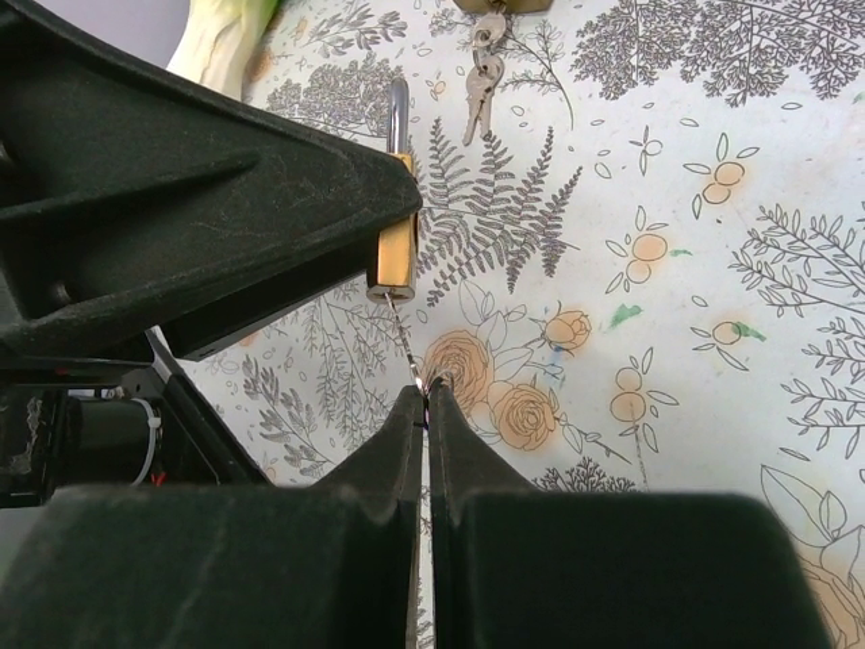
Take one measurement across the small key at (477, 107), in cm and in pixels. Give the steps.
Real size ≈ 4.6 cm
Edge pixels: (470, 143), (489, 57)
Size in the image = √((489 − 470)² + (143 − 57)²) = 88 px
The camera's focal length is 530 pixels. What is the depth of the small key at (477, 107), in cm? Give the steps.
Distance = focal length × real size / size in the image = 530 × 4.6 / 88 = 27.7 cm
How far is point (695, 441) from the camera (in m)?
0.18
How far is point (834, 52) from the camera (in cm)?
17.7
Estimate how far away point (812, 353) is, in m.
0.16
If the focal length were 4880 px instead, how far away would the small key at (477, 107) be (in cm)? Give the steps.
Distance = focal length × real size / size in the image = 4880 × 4.6 / 88 = 255.1 cm
